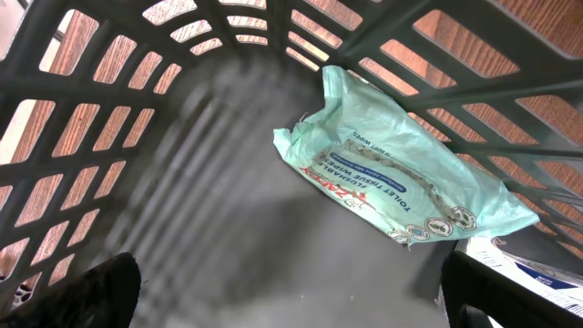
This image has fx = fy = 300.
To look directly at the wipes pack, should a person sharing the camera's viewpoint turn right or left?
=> Right
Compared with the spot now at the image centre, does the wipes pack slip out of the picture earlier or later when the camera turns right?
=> Later
